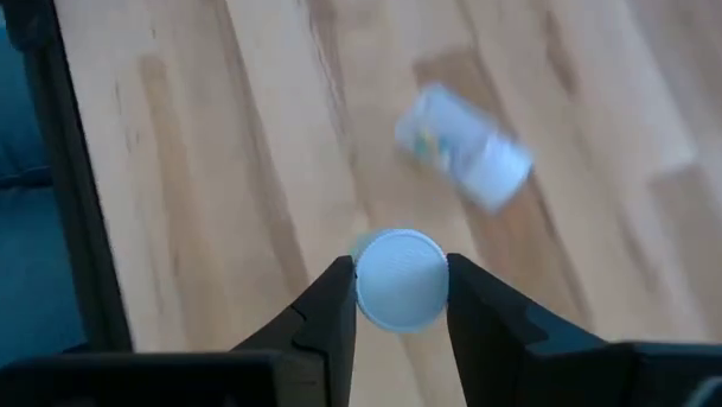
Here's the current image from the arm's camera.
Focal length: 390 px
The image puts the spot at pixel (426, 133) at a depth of 0.204 m.
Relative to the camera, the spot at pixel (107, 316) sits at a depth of 0.196 m.
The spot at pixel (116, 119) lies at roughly 0.213 m from the camera.
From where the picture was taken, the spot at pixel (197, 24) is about 0.221 m away.
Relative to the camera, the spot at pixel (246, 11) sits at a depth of 0.221 m.
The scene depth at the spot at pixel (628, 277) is 0.196 m.
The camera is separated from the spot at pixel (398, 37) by 0.217 m.
